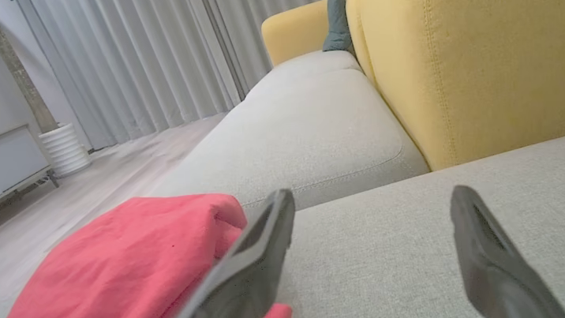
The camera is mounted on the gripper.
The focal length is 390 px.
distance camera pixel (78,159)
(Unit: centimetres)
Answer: about 346.2 centimetres
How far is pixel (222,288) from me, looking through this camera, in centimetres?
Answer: about 8.0 centimetres
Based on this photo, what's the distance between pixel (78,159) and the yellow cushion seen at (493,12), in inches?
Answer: about 138.9 inches
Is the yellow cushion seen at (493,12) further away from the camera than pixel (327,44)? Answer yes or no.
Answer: no
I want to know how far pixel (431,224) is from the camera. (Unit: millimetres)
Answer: about 325 millimetres
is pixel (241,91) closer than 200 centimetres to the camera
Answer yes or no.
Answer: no
